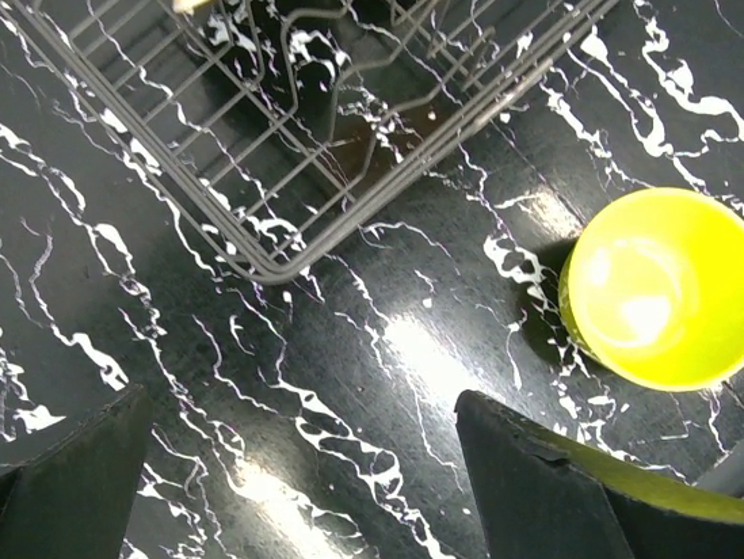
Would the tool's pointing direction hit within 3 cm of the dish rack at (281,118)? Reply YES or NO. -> NO
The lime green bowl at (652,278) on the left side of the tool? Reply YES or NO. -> NO
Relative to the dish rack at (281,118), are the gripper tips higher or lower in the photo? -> lower
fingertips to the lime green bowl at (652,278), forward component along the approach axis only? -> 6.2 in
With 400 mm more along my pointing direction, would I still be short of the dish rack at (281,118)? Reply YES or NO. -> NO
